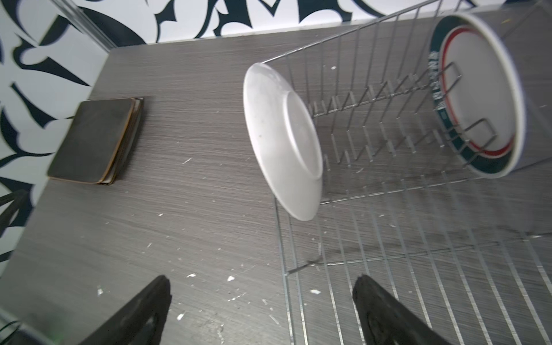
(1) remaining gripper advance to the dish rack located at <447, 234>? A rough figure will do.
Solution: about 14 cm
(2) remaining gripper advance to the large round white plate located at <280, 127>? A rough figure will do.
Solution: about 13 cm
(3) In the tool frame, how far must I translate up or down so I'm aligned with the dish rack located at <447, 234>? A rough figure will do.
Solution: down 10 cm
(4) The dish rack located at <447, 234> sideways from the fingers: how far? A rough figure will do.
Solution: right 25 cm
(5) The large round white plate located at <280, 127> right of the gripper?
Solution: yes
